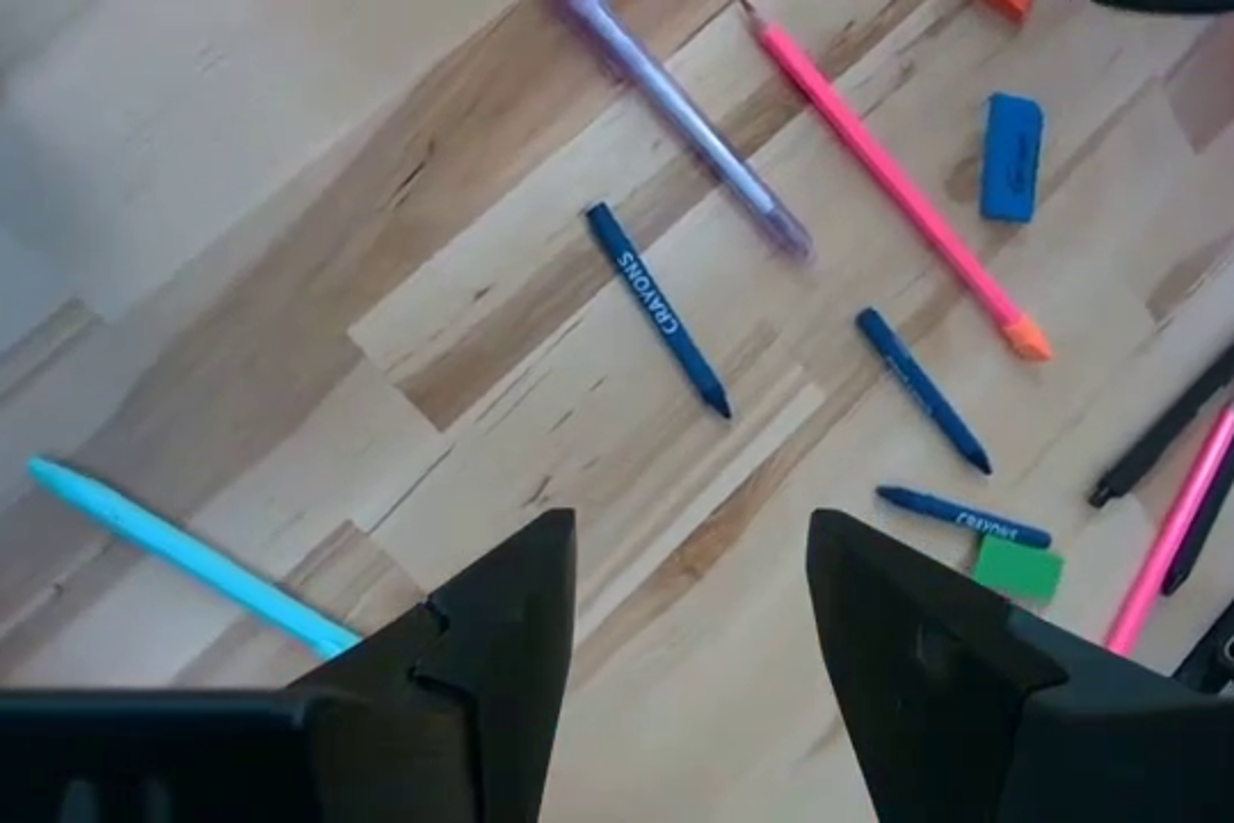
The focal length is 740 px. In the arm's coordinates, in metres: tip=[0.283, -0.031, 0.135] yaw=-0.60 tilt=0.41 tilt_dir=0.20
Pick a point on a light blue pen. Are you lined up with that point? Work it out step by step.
Light blue pen: pixel (81, 490)
Spot straight below the gripper: (539, 450)
Offset right in the picture ≈ -0.136 m
Offset up in the picture ≈ -0.007 m
Picture right, in the arm's axes = (cos(yaw), sin(yaw)) = (cos(-0.60), sin(-0.60)) = (0.825, -0.565)
Picture up, in the arm's axes = (-sin(yaw), cos(yaw)) = (0.565, 0.825)
Move = offset right × picture right + offset up × picture up = -0.136 × (0.825, -0.565) + (-0.007) × (0.565, 0.825) = (-0.116, 0.071) m
Goal = tip + move = (0.283, -0.031) + (-0.116, 0.071) = (0.167, 0.040) m
Length of the move = √((-0.116)² + 0.071²) = 0.136 m
Lined up (within 0.02 m)? 0.136 ≥ 0.02, so no
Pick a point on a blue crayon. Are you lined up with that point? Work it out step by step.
Blue crayon: pixel (903, 499)
Spot straight below the gripper: (539, 450)
Offset right in the picture ≈ 0.147 m
Offset up in the picture ≈ -0.024 m
Picture right, in the arm's axes = (cos(yaw), sin(yaw)) = (cos(-0.60), sin(-0.60)) = (0.825, -0.565)
Picture up, in the arm's axes = (-sin(yaw), cos(yaw)) = (0.565, 0.825)
Move = offset right × picture right + offset up × picture up = 0.147 × (0.825, -0.565) + (-0.024) × (0.565, 0.825) = (0.108, -0.103) m
Goal = tip + move = (0.283, -0.031) + (0.108, -0.103) = (0.391, -0.134) m
Length of the move = √(0.108² + (-0.103)²) = 0.149 m
Lined up (within 0.02 m)? 0.149 ≥ 0.02, so no
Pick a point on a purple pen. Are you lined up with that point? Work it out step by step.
Purple pen: pixel (620, 46)
Spot straight below the gripper: (539, 450)
Offset right in the picture ≈ 0.027 m
Offset up in the picture ≈ 0.137 m
Picture right, in the arm's axes = (cos(yaw), sin(yaw)) = (cos(-0.60), sin(-0.60)) = (0.825, -0.565)
Picture up, in the arm's axes = (-sin(yaw), cos(yaw)) = (0.565, 0.825)
Move = offset right × picture right + offset up × picture up = 0.027 × (0.825, -0.565) + 0.137 × (0.565, 0.825) = (0.100, 0.098) m
Goal = tip + move = (0.283, -0.031) + (0.100, 0.098) = (0.383, 0.067) m
Length of the move = √(0.100² + 0.098²) = 0.140 m
Lined up (within 0.02 m)? 0.140 ≥ 0.02, so no
